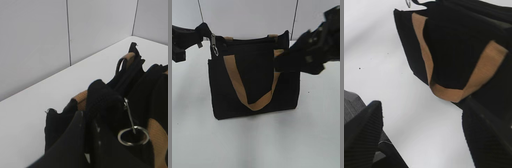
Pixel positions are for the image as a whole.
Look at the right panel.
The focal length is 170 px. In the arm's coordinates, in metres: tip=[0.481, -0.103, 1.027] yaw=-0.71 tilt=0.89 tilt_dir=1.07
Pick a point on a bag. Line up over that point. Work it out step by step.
Bag: at (458, 52)
Spot straight below the gripper: (451, 142)
Gap right in the picture ≈ 0.032 m
Gap up in the picture ≈ 0.127 m
Picture right, in the arm's axes = (cos(yaw), sin(yaw)) = (cos(-0.71), sin(-0.71)) = (0.758, -0.652)
Picture up, in the arm's axes = (-sin(yaw), cos(yaw)) = (0.652, 0.758)
Move = gap right · picture right + gap up · picture up = 0.032 · (0.758, -0.652) + 0.127 · (0.652, 0.758) = (0.107, 0.075) m
New position = tip + move = (0.481, -0.103) + (0.107, 0.075) = (0.588, -0.028) m
Length of the move = √(0.107² + 0.075²) = 0.131 m
Lined up before moving (within 0.02 m)? 0.131 ≥ 0.02, so no
